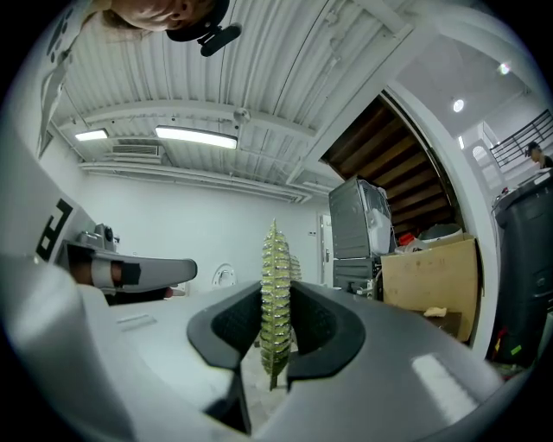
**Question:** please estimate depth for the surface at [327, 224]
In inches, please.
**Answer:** 130.5 in, roughly.

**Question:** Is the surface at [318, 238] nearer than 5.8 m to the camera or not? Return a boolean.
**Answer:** true

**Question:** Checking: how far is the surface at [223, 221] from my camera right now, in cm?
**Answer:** 249.2 cm or so.

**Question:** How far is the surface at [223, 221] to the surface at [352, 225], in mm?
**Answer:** Estimated: 2259 mm.

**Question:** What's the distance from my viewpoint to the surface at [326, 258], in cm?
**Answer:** 299.9 cm, roughly.

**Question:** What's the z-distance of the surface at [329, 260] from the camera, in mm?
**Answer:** I'd say 3016 mm.

